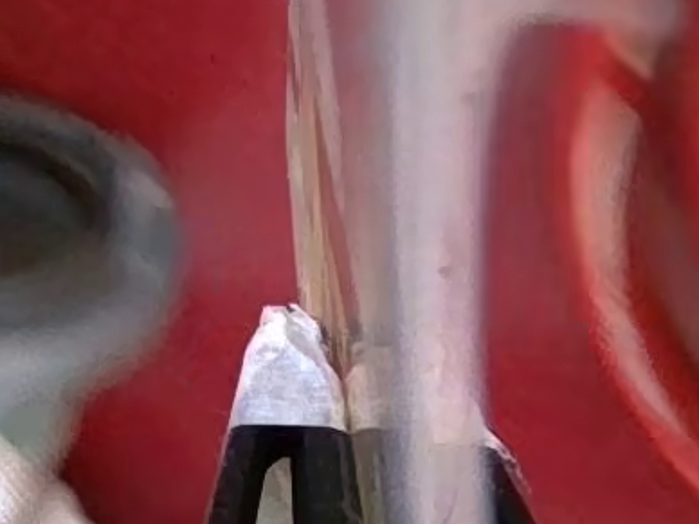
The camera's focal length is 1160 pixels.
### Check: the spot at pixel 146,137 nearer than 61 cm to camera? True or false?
true

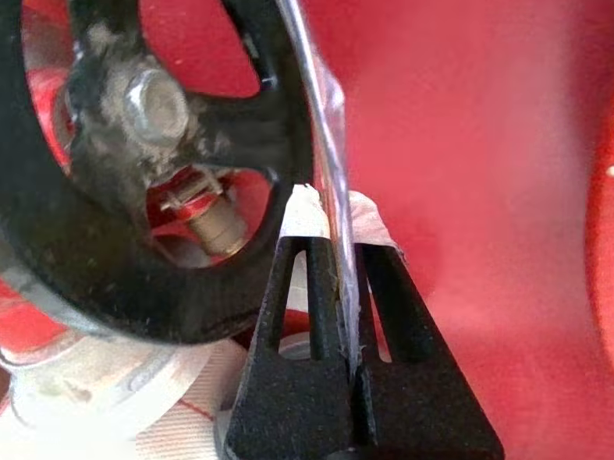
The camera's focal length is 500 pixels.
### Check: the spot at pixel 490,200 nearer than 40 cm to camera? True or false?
true

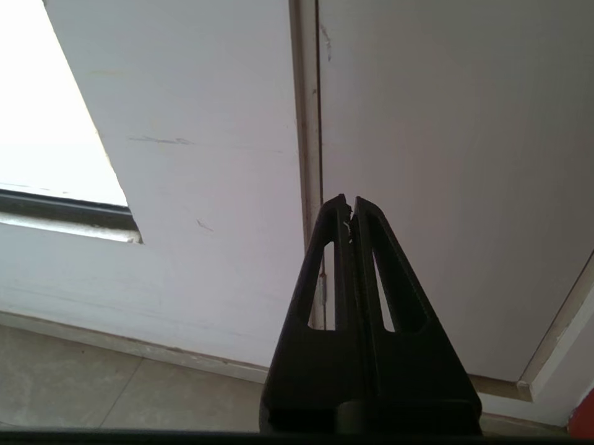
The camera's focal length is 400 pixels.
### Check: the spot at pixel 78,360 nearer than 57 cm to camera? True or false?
false

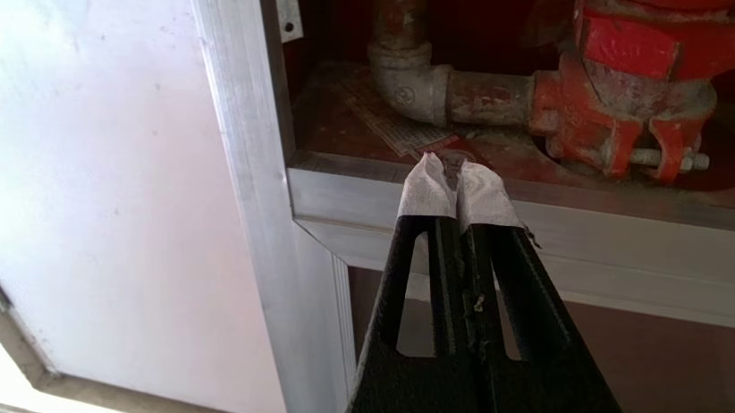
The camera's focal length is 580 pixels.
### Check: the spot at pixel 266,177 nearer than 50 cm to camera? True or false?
true

